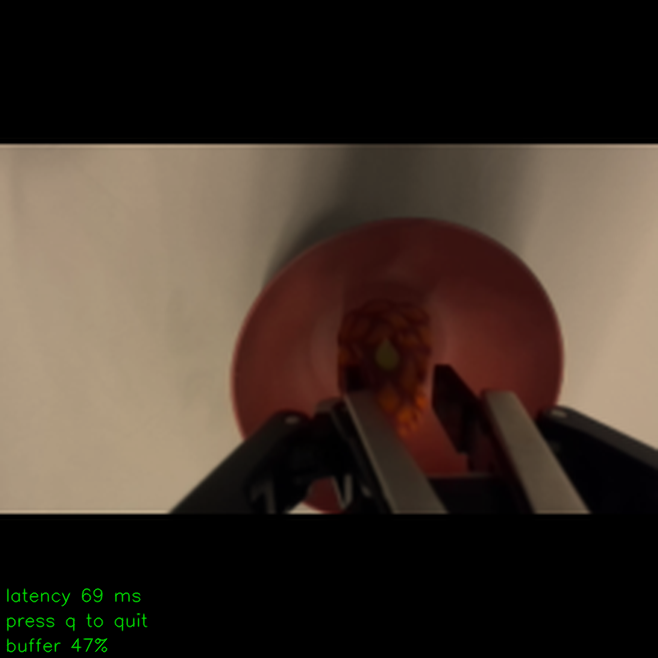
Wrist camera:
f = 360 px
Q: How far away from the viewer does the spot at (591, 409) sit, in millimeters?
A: 268 millimeters
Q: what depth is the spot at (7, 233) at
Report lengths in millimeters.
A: 214 millimeters
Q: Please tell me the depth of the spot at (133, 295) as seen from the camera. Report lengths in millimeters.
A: 228 millimeters
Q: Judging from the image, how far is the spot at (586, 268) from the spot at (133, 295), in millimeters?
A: 296 millimeters
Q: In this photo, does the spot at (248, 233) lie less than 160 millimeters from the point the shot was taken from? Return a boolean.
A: false
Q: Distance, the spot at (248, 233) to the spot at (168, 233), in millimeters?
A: 48 millimeters
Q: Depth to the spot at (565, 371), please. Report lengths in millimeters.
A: 257 millimeters
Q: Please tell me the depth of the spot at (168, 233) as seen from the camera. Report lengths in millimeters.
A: 218 millimeters
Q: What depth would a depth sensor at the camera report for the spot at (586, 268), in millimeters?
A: 235 millimeters
